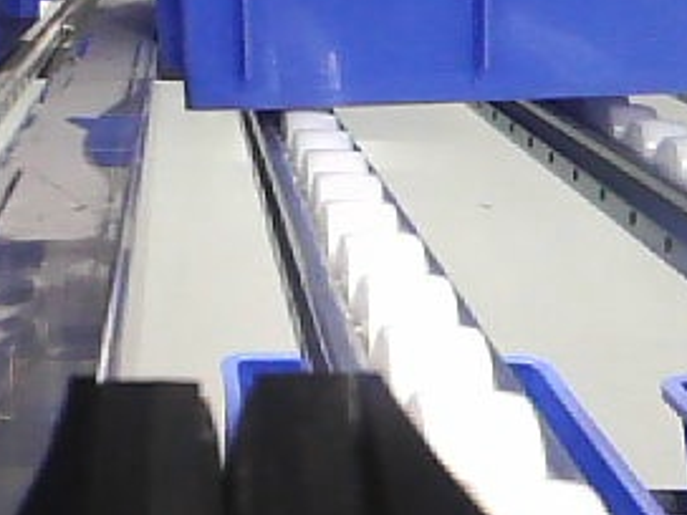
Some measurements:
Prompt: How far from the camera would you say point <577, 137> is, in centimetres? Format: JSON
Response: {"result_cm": 59.0}

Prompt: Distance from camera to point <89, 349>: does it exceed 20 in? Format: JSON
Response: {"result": false}

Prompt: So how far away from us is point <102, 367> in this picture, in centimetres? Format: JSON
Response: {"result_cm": 26.6}

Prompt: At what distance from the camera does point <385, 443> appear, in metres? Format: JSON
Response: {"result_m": 0.099}

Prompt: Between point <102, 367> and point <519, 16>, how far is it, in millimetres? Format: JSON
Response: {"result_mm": 326}

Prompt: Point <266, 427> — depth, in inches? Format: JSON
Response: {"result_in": 3.9}

